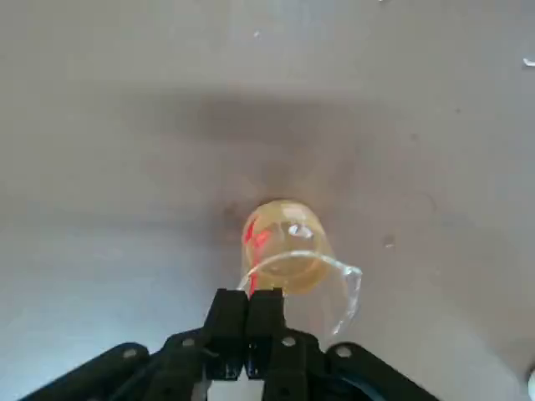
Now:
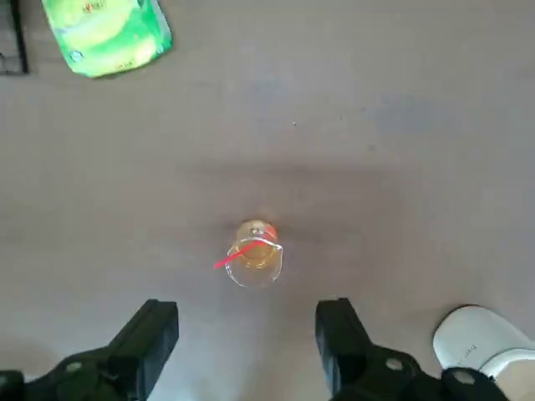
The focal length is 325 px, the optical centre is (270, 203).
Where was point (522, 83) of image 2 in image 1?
out of view
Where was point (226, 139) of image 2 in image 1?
[232, 24]
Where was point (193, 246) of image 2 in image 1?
[158, 243]
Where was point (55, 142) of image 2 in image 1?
out of view
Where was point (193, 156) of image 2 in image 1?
[156, 60]
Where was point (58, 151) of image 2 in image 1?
out of view
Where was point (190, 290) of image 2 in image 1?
[154, 313]
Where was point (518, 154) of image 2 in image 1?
out of view
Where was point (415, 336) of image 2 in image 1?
[501, 371]
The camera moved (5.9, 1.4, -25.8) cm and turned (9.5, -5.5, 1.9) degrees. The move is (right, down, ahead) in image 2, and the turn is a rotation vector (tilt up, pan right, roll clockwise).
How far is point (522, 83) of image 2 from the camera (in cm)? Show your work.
In image 1: out of view, so can't triangulate
Depth by eye ≈ 46.4 cm
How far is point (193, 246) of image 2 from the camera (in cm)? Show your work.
In image 1: (158, 243)
Lens distortion: small
Corrected for the turn = (158, 243) rotated by (-9.5, 5.5, -1.9) degrees = (191, 301)
Disparity in y = 301 - 246 = 55 px
Pixels from centre = 301 - 203 = 98 px
Depth = (focal length * move down - pixels from centre * move ahead) / disparity = (325 * 1.4 - 98 * (-25.8)) / 55 = (455 - (-2528.4)) / 55 = 2983.4 / 55 = 54.2 cm
